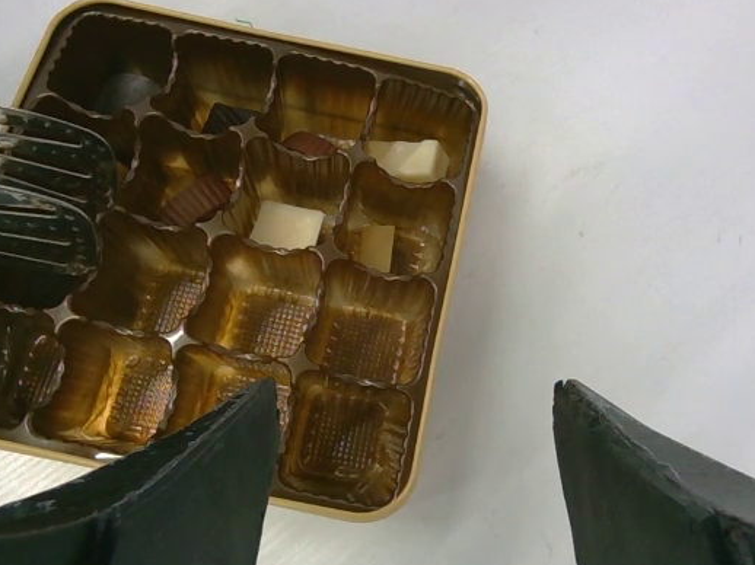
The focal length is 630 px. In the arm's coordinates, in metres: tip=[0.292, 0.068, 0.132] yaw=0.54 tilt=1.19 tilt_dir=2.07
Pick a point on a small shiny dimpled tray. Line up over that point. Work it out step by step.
Small shiny dimpled tray: at (298, 143)
Spot straight below the gripper: (396, 436)
Error right in the picture ≈ -0.043 m
Error up in the picture ≈ 0.125 m
Picture right, in the arm's axes = (cos(yaw), sin(yaw)) = (cos(0.54), sin(0.54)) = (0.858, 0.514)
Picture up, in the arm's axes = (-sin(yaw), cos(yaw)) = (-0.514, 0.858)
Move = error right × picture right + error up × picture up = -0.043 × (0.858, 0.514) + 0.125 × (-0.514, 0.858) = (-0.101, 0.085) m
Target = tip + move = (0.292, 0.068) + (-0.101, 0.085) = (0.191, 0.153) m
Distance to move = √((-0.101)² + 0.085²) = 0.132 m
Already lined up (within 0.02 m)? 0.132 ≥ 0.02, so no
